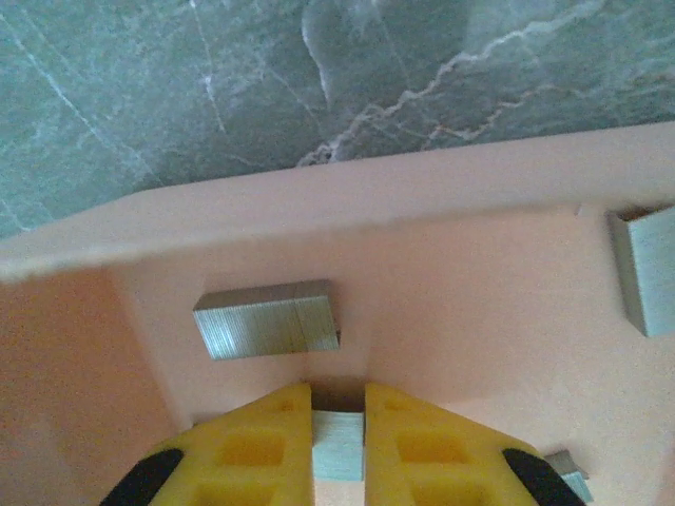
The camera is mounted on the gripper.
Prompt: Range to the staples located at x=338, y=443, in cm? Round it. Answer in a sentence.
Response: The staples located at x=338, y=443 has a depth from the camera of 9 centimetres.

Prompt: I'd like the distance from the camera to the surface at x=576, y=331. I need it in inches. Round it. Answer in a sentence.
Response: The surface at x=576, y=331 has a depth from the camera of 3 inches.

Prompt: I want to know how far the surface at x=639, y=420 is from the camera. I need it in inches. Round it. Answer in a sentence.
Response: The range from the camera to the surface at x=639, y=420 is 4 inches.

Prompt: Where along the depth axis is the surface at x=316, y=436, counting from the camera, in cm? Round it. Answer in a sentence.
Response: From the viewpoint of this photo, the surface at x=316, y=436 is 9 centimetres away.

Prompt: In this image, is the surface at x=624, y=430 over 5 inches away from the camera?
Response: No

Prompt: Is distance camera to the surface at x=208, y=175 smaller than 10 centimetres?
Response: Yes

